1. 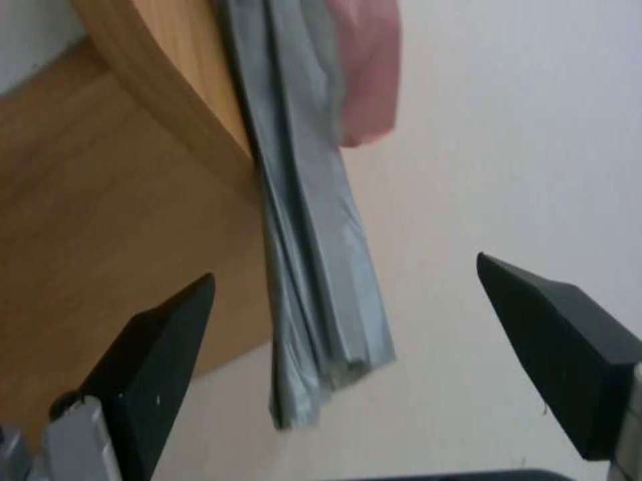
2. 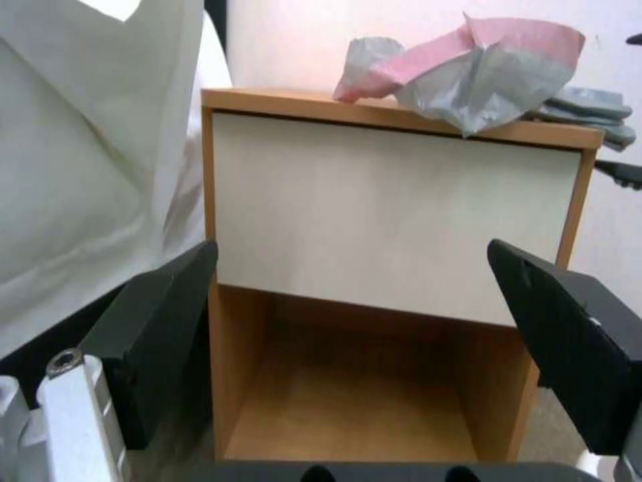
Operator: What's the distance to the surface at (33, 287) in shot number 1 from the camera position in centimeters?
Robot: Around 14.2 centimetres.
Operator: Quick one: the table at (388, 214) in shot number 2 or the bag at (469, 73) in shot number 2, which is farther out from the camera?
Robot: The table.
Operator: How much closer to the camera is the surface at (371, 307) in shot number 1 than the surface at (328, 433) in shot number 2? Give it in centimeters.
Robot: 38.9 centimetres.
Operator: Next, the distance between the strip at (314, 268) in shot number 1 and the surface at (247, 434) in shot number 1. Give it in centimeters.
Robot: Around 32.2 centimetres.
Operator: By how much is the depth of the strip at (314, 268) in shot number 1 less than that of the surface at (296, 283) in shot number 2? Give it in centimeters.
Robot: 25.9 centimetres.
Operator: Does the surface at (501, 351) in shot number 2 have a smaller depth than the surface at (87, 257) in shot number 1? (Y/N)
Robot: N.
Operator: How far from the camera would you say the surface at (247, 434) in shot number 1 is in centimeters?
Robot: Around 37.6 centimetres.
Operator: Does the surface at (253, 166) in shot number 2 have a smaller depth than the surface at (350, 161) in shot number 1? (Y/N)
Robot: Y.
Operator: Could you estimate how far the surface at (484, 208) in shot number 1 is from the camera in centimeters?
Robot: Around 35.0 centimetres.
